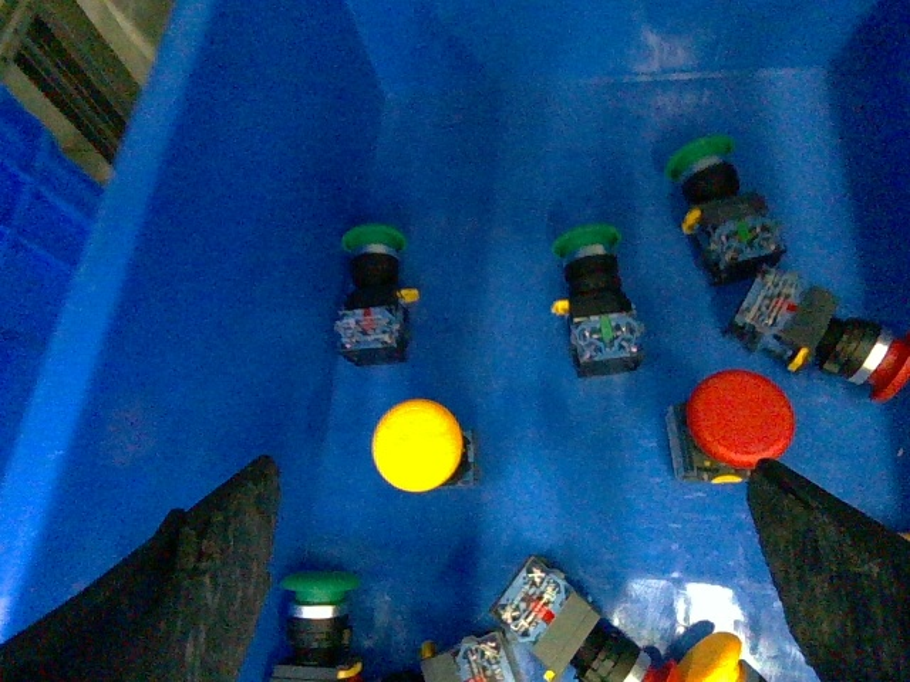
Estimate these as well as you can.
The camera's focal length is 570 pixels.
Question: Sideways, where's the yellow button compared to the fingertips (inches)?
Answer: left 0.9 in

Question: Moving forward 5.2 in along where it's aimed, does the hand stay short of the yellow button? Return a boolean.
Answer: false

